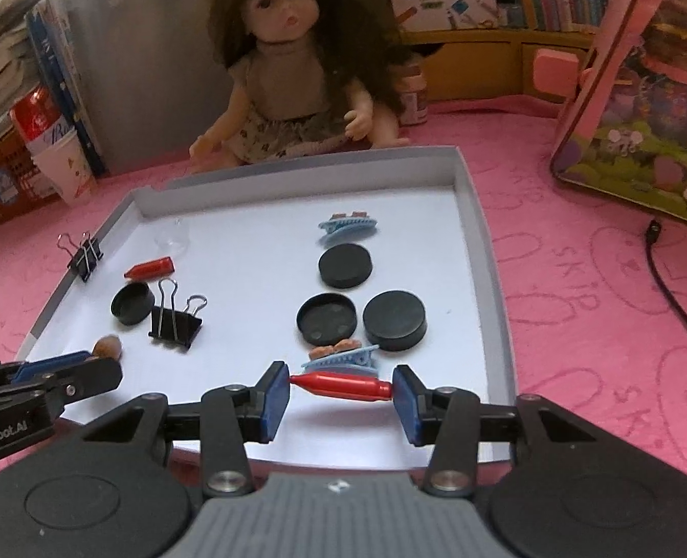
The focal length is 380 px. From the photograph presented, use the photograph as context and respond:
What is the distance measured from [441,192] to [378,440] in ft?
0.62

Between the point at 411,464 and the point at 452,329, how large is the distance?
7.6 cm

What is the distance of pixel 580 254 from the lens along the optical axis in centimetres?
21.5

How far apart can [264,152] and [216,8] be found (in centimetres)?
15.8

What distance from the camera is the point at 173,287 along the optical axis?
0.26 meters

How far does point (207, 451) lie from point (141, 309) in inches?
8.20

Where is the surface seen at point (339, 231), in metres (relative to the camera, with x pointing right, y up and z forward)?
(-0.002, 0.032, 0.256)

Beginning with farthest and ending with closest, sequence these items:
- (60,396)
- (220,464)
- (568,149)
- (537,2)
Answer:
(537,2) > (568,149) > (60,396) > (220,464)

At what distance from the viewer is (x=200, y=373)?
8.06 inches

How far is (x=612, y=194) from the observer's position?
0.24 metres

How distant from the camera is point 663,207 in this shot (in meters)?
0.21

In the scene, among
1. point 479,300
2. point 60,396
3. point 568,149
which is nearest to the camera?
point 60,396

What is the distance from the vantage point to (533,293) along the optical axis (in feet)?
0.67

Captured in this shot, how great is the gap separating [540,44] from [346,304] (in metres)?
0.37

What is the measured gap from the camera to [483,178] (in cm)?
28.9

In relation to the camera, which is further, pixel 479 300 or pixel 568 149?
pixel 568 149

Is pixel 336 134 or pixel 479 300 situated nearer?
pixel 479 300

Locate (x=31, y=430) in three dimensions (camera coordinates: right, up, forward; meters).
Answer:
(-0.123, -0.060, 0.104)

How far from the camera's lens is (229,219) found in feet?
1.00

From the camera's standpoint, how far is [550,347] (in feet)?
0.58

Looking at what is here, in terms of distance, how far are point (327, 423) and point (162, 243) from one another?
0.719 ft

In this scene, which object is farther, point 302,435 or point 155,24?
point 155,24

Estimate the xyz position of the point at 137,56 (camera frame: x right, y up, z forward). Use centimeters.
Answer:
(-26.1, 28.4, 37.2)
